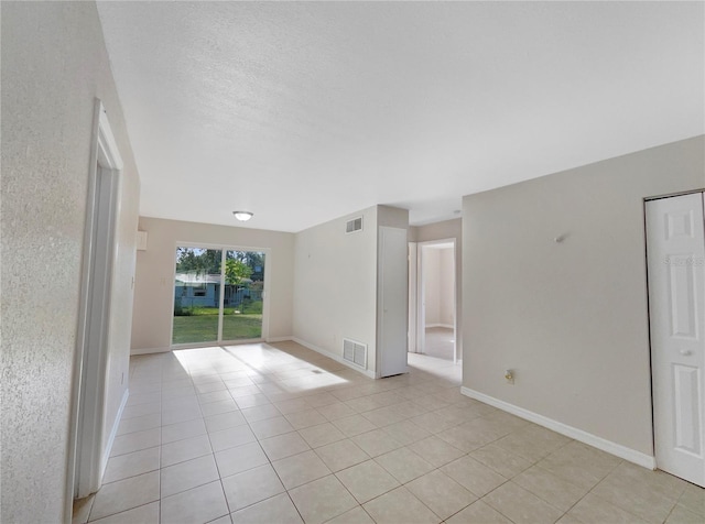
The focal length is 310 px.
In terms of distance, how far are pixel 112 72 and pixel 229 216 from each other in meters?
3.91

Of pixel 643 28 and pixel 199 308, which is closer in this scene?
pixel 643 28

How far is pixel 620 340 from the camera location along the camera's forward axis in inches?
101

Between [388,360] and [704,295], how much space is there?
326 centimetres

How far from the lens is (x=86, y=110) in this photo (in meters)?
1.29

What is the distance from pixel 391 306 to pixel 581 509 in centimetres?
293

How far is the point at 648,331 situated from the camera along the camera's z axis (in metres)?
2.45

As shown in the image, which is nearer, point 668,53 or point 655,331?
point 668,53

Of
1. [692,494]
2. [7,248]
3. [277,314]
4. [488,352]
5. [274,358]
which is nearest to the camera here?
[7,248]

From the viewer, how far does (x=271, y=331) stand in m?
6.78

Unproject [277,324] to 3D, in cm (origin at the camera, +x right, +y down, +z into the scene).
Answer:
(-166, 137, 687)

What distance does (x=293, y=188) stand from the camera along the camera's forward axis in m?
3.79

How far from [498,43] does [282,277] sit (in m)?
6.16

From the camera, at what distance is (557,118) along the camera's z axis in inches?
82.9

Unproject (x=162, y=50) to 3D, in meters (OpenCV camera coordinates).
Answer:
(-0.95, -1.06, 1.55)

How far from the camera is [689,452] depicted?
2246 mm

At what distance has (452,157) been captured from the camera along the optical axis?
279 cm

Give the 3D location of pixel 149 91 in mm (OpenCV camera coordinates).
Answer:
(-1239, -1038, 1898)

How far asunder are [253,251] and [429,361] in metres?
4.25

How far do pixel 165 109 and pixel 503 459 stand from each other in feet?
11.7

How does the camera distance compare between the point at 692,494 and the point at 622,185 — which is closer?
the point at 692,494

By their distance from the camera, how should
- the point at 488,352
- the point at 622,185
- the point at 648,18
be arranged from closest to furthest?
1. the point at 648,18
2. the point at 622,185
3. the point at 488,352

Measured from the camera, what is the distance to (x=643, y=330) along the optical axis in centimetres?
246
